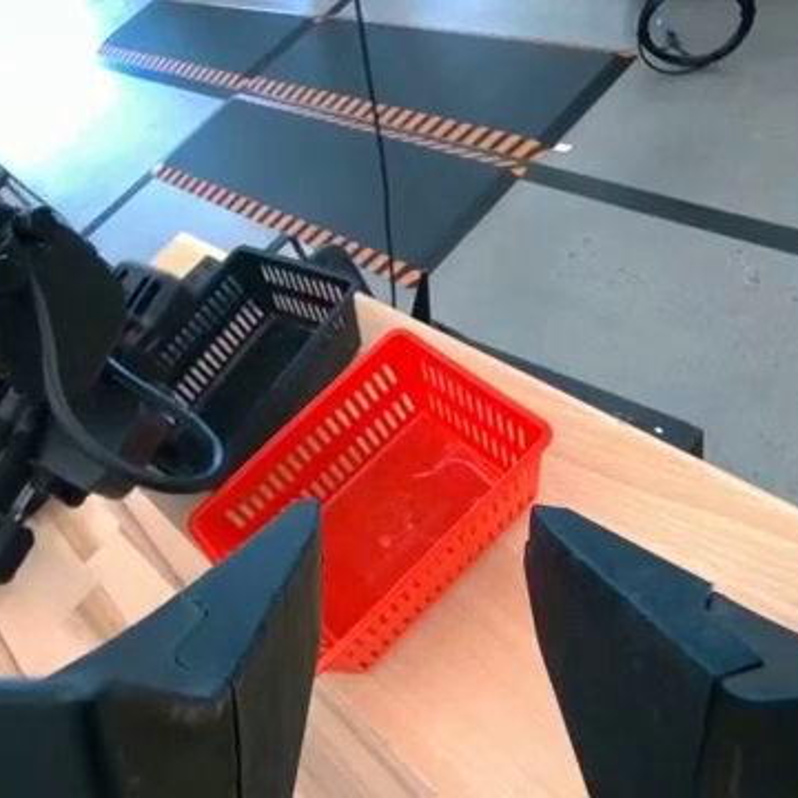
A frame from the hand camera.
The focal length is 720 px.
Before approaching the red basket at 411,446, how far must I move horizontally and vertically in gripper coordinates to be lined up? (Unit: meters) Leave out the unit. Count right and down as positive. (0.014, 0.113)
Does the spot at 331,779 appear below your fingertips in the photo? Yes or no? yes
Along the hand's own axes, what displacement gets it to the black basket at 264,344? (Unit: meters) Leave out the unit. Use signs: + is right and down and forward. (-0.085, 0.083, 0.399)
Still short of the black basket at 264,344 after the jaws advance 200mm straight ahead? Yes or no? yes
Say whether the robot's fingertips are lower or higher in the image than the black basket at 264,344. lower
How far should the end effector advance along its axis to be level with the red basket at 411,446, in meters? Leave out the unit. 0.287
